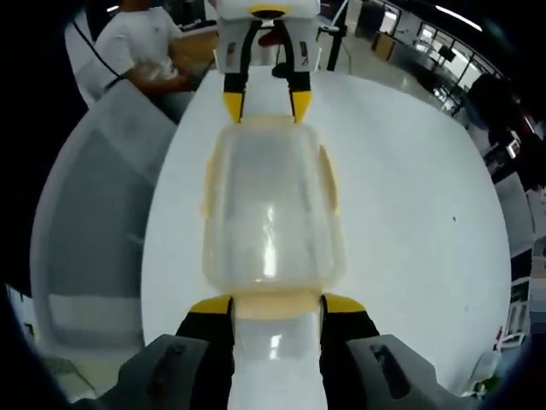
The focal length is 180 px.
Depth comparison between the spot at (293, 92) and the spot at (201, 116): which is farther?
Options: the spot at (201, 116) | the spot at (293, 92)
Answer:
the spot at (201, 116)
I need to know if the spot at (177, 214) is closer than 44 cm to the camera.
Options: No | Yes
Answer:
Yes
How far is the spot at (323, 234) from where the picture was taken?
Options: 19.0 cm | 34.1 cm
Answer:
19.0 cm
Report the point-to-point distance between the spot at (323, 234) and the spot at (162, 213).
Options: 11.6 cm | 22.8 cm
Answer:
22.8 cm
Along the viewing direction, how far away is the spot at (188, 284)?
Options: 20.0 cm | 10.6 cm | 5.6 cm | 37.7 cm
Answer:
20.0 cm
